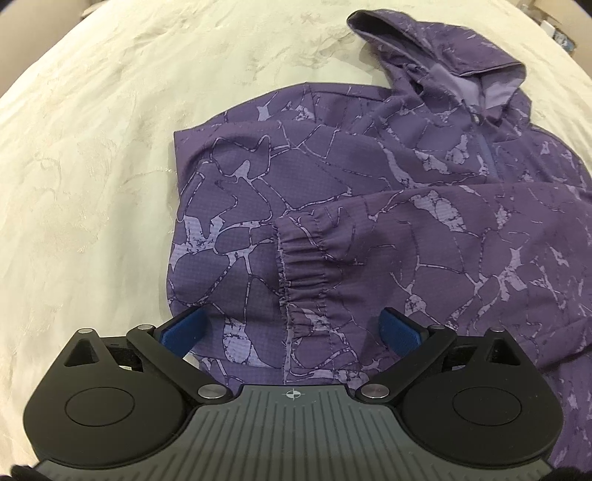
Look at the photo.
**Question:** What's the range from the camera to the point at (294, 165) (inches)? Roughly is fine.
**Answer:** 6

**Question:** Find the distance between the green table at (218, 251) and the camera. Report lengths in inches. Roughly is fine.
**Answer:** Not in the image.

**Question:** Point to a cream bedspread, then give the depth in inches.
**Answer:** (93, 165), 7 inches

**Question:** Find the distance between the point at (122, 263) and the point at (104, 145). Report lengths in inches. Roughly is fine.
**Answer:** 5

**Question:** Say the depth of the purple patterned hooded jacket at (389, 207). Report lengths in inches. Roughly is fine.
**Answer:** 6

